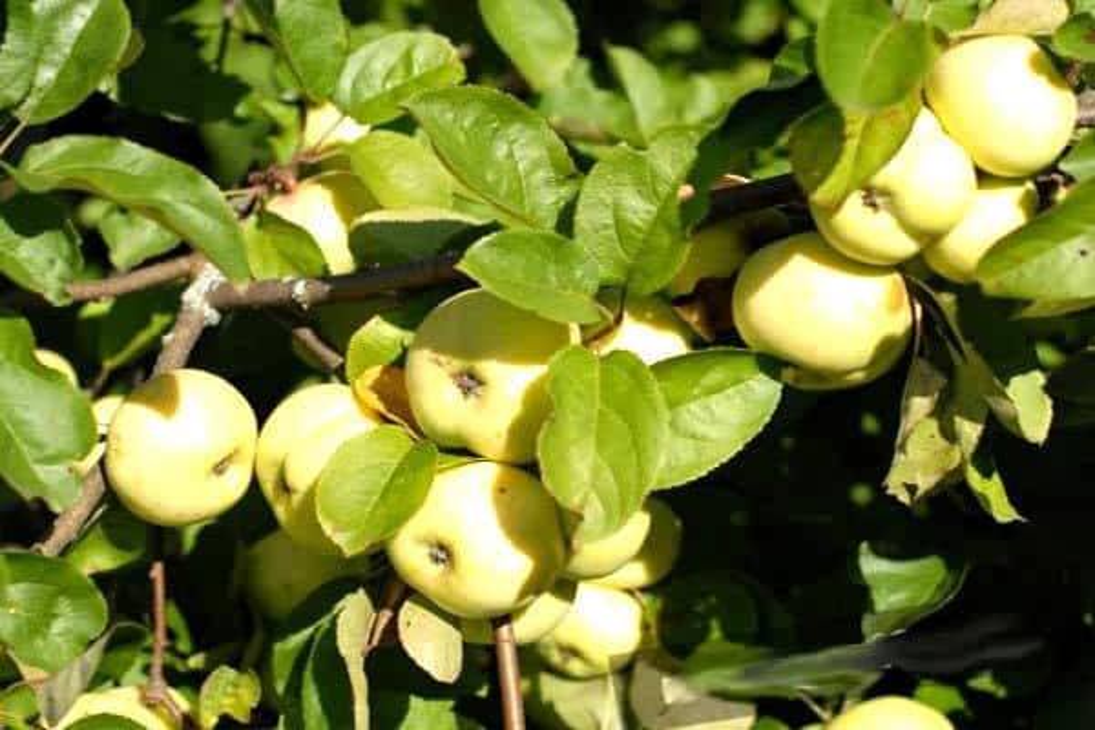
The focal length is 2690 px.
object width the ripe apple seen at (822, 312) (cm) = 6.0
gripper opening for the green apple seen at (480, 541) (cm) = 5.8
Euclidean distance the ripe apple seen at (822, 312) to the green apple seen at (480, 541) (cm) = 13.8
